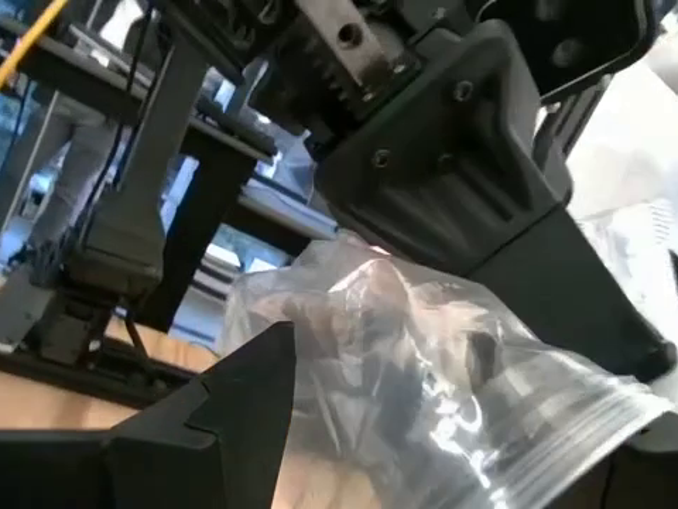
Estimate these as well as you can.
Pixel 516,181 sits 110 mm from the camera.
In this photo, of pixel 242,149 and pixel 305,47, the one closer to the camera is pixel 305,47.
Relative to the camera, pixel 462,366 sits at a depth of 89 mm.
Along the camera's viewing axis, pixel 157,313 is 815 mm out.
